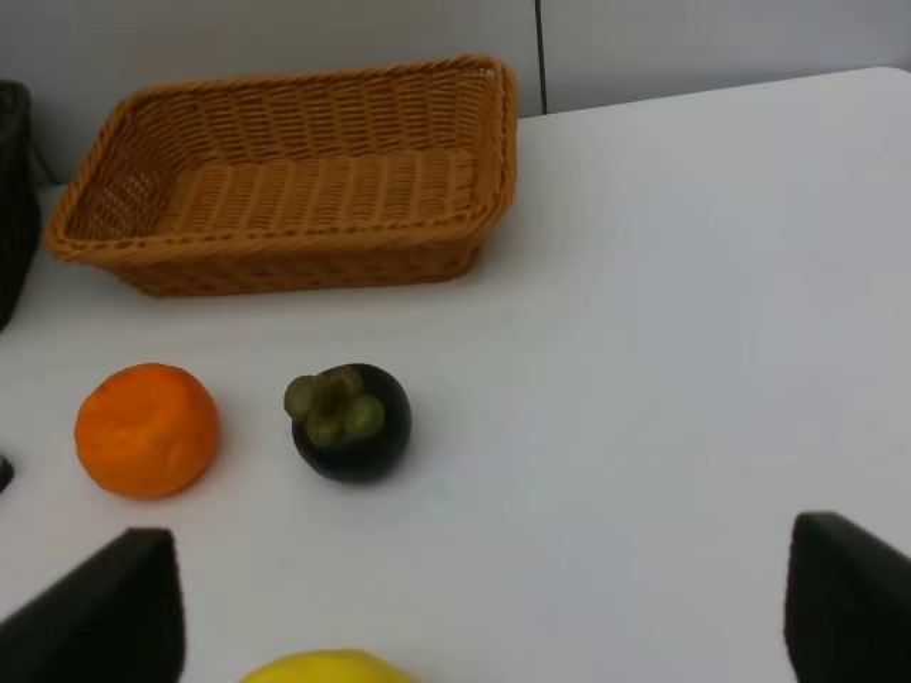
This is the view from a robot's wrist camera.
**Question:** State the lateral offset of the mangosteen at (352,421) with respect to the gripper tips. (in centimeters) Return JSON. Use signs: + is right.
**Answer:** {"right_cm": -4.6}

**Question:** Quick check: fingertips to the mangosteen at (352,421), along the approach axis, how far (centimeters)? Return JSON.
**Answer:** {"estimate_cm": 27.5}

